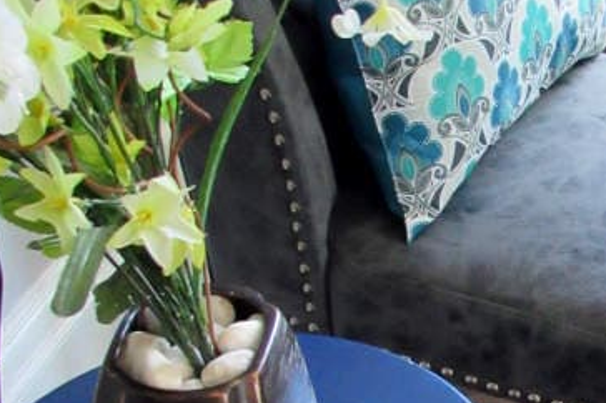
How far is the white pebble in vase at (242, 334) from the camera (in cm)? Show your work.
Opposite edges: (215, 334), (263, 334)
True size ≈ 3.1 cm
Size in the image = 263 - 215 = 48 px
Focal length ≈ 1320 px
Distance from the camera = focal length · true size / size in the image = 1320 · 3.1 / 48 = 85.2 cm
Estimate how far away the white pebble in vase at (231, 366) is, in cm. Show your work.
Opposite edges: (200, 378), (254, 356)
True size ≈ 3.6 cm
Size in the image = √((254 - 200)² + (378 - 356)²) = 58 px
Distance from the camera = focal length · true size / size in the image = 1320 · 3.6 / 58 = 81.9 cm
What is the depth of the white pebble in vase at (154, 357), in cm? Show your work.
Opposite edges: (122, 345), (199, 386)
True size ≈ 5.3 cm
Size in the image = √((199 - 122)² + (386 - 345)²) = 87 px
Distance from the camera = focal length · true size / size in the image = 1320 · 5.3 / 87 = 80.4 cm
